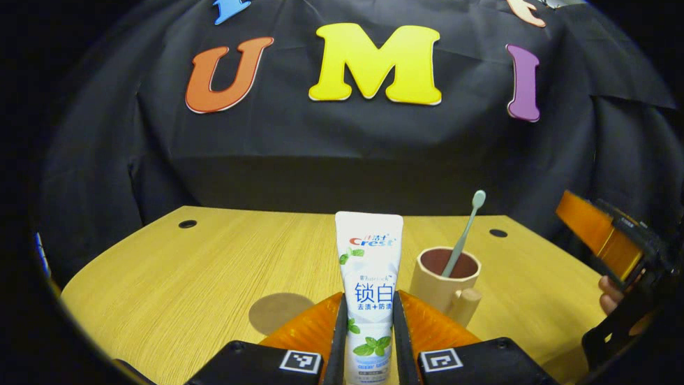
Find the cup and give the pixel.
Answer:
(445, 286)

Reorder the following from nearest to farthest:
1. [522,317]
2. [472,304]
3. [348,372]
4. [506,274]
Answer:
1. [348,372]
2. [472,304]
3. [522,317]
4. [506,274]

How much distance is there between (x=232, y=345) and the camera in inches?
2.45

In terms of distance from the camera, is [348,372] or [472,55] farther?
[472,55]

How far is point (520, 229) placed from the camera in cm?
51.0

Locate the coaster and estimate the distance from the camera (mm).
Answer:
(276,311), 259 mm

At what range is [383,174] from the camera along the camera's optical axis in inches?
22.85

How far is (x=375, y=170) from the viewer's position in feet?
1.898

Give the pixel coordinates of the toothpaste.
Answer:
(368,274)

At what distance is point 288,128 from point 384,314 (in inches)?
21.44

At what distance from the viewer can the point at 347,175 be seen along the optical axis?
1.929 ft

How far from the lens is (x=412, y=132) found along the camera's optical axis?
0.549 m

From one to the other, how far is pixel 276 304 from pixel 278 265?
4.20 inches

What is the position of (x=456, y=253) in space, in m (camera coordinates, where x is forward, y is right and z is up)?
(0.214, 0.125, -0.076)

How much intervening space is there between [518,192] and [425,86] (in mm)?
486

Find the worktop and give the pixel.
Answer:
(158,282)

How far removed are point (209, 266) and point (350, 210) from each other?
1.303ft

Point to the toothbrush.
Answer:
[465, 233]

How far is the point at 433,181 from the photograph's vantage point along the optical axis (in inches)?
22.76

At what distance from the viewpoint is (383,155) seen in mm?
567

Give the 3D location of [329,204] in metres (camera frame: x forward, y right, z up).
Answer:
(0.612, -0.036, -0.036)

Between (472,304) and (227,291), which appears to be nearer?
(472,304)
